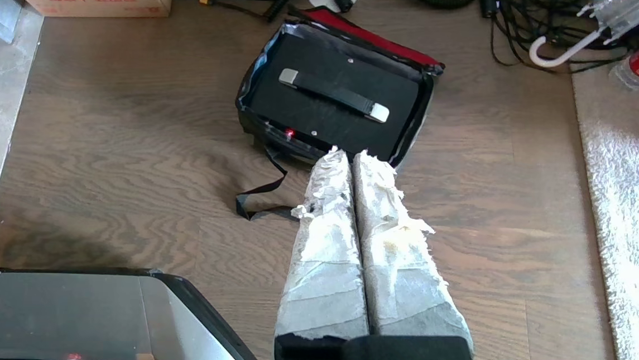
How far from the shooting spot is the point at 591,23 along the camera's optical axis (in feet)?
2.585

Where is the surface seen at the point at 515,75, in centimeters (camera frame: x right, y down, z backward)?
(42.0, -22.2, -76.8)

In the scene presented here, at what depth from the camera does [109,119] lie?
777 millimetres

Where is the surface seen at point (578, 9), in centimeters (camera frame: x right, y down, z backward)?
(57.7, -37.9, -79.9)

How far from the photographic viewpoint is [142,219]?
28.21 inches

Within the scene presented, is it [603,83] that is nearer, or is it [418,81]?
[418,81]

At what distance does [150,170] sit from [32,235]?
268mm

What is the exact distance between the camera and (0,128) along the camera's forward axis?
78.0cm

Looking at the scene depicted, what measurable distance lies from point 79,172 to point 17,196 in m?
0.136

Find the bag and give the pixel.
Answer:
(373, 38)

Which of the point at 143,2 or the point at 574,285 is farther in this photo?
the point at 143,2

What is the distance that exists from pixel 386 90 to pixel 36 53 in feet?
2.663

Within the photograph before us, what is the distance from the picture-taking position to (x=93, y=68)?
0.812 meters

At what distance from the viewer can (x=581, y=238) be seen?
0.680 meters

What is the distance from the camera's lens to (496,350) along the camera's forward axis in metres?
0.632

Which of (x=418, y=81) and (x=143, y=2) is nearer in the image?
(x=418, y=81)

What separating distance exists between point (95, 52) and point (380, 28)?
65.4 centimetres

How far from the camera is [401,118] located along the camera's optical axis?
598mm
